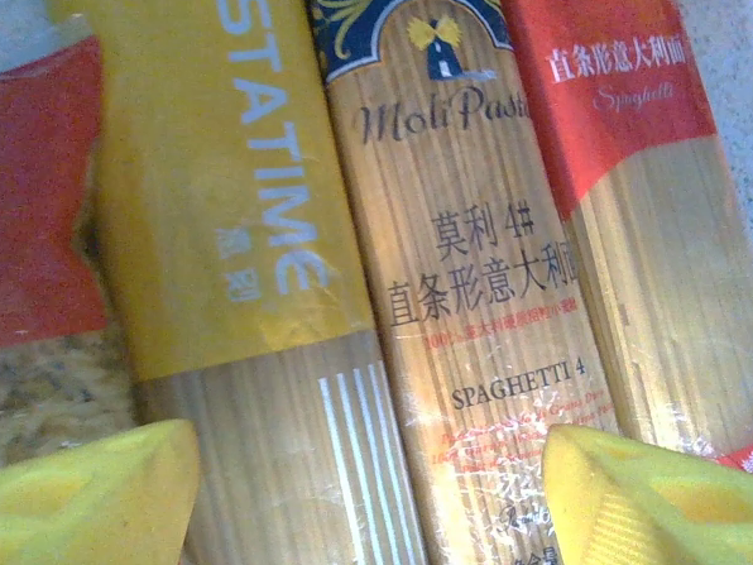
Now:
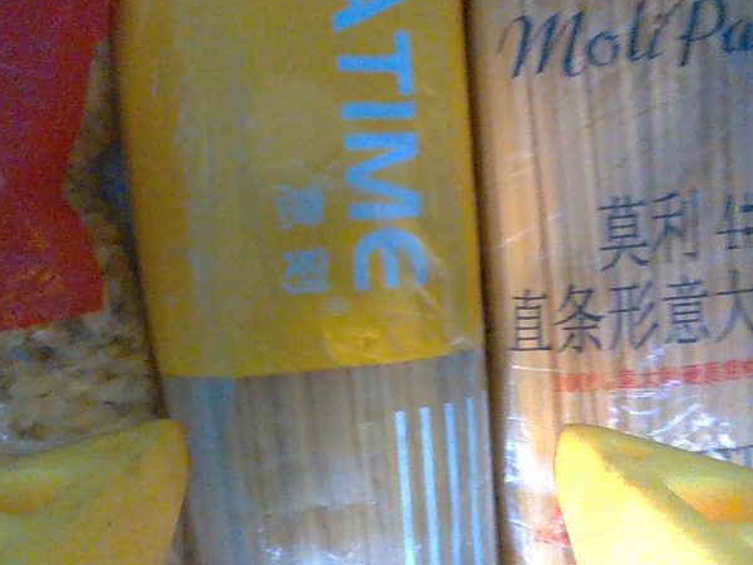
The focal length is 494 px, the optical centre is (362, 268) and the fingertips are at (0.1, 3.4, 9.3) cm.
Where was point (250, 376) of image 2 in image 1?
[211, 366]
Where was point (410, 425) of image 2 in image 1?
[330, 388]
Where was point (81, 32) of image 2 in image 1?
[78, 135]
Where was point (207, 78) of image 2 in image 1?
[160, 163]
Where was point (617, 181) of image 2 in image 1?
[439, 202]
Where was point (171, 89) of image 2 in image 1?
[135, 172]
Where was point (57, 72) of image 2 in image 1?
[63, 164]
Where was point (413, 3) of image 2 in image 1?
[293, 103]
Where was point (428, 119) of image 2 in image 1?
[313, 175]
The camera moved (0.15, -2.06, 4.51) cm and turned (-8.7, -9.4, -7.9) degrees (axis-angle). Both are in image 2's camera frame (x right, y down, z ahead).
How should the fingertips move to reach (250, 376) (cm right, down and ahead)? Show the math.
Same point in image 1: (211, 366)
Lens distortion: small
Without the rotation = (211, 366) rotated by (8.7, 9.4, 7.9) degrees = (291, 273)
Parallax in y = 273 - 376 = -103 px
Pixels from centre = 273 - 268 = 5 px
Depth = (focal length * move down - pixels from centre * move ahead) / parallax = (494 * (-2.06) - 5 * 4.51) / (-103) = (-1017.64 - 22.55) / (-103) = -1040.19 / (-103) = 10.1 cm
Right of the camera = (x - centre x) * depth / focal length = (250 - 362) * 10.1 / 494 = -2.3 cm
Down from the camera = (y - centre y) * depth / focal length = (376 - 268) * 10.1 / 494 = 2.2 cm
Offset = (right, down, depth) - fingertips = (-2.3, 2.2, 10.1) - (0.1, 3.4, 9.3) = (-2.4, -1.2, 0.8) cm
Between the fingers? maybe
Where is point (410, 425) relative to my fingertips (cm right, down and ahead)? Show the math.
Same point in image 1: (330, 388)
Lens distortion: small
Without the rotation = (330, 388) rotated by (8.7, 9.4, 7.9) degrees = (400, 311)
Parallax in y = 311 - 425 = -114 px
Pixels from centre = 311 - 268 = 43 px
Depth = (focal length * move down - pixels from centre * move ahead) / parallax = (494 * (-2.06) - 43 * 4.51) / (-114) = (-1017.64 - 193.93) / (-114) = -1211.57 / (-114) = 10.6 cm
Right of the camera = (x - centre x) * depth / focal length = (410 - 362) * 10.6 / 494 = 1.0 cm
Down from the camera = (y - centre y) * depth / focal length = (425 - 268) * 10.6 / 494 = 3.4 cm
Offset = (right, down, depth) - fingertips = (1.0, 3.4, 10.6) - (0.1, 3.4, 9.3) = (0.9, 0.0, 1.3) cm
Between the fingers? maybe
